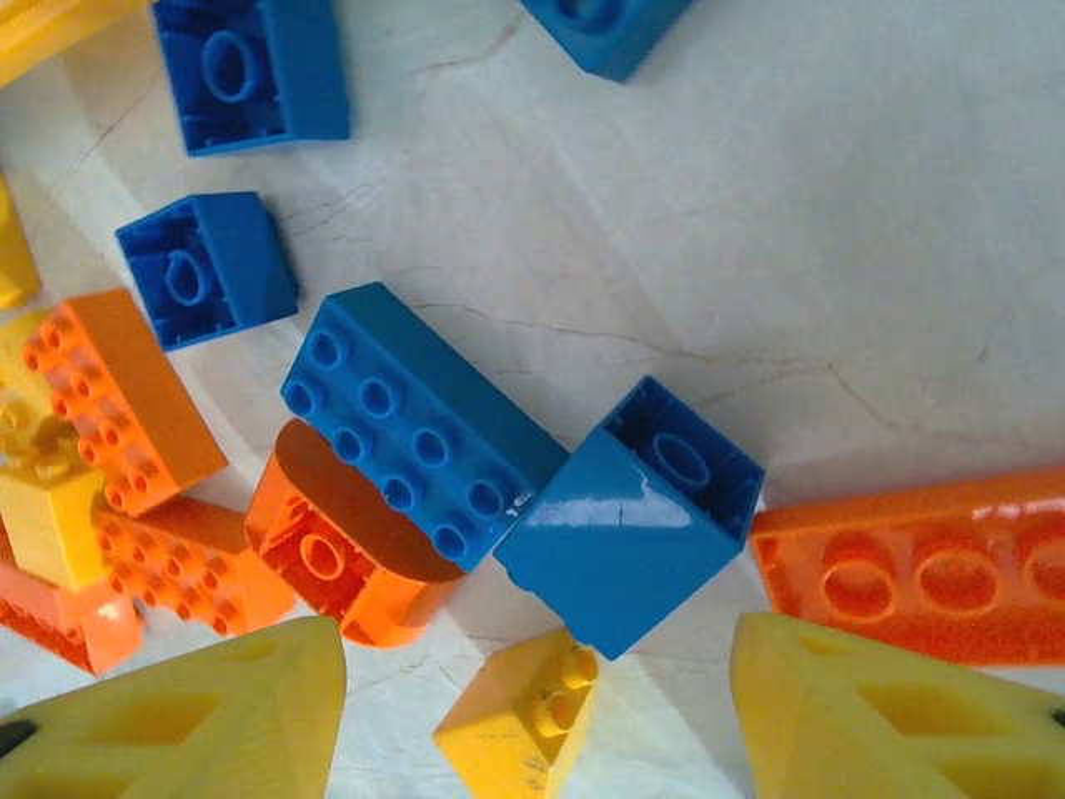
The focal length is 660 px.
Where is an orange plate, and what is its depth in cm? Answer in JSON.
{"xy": [183, 556], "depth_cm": 19.8}
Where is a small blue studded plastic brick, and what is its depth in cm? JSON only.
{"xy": [453, 453], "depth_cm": 13.8}
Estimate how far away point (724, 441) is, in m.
0.133
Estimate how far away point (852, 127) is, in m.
0.107
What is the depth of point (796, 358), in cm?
12.3
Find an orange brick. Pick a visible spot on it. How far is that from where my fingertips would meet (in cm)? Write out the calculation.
Where the fingertips would meet: at (535, 648), depth ~ 9.3 cm
Orange brick: at (117, 387), depth ~ 18.7 cm
Ahead = object depth - fingertip depth = 18.7 - 9.3 = 9.4 cm
Right of the fingertips ~ -11.9 cm
Down from the fingertips ~ -3.9 cm
Total distance = sqrt(ahead**2 + right**2 + down**2) = sqrt(9.4**2 + (-11.9)**2 + (-3.9)**2) = 15.7 cm
